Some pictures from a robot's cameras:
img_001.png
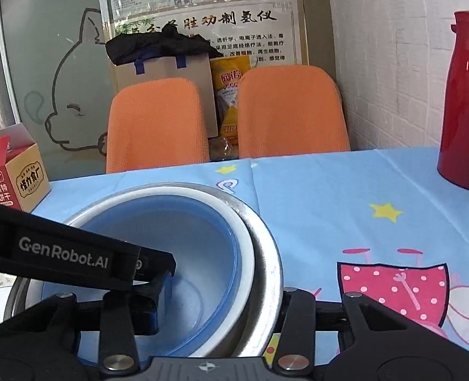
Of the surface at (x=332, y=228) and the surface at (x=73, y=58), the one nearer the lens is the surface at (x=332, y=228).
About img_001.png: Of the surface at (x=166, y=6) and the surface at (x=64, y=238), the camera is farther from the surface at (x=166, y=6).
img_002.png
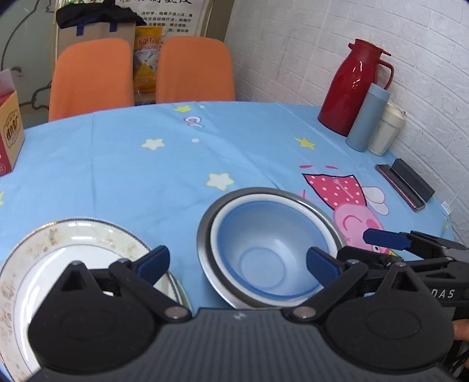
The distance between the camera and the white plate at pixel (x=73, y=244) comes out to 14.8 cm.
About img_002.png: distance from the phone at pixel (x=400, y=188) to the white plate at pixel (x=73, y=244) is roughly 57.9 cm
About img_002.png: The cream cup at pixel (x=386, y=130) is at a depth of 47.7 cm.
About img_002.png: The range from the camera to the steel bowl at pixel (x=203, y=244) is 16.6 cm.
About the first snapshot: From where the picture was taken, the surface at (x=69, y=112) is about 144.2 cm away.
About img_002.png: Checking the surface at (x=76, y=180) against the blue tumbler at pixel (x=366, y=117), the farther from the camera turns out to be the blue tumbler at pixel (x=366, y=117).
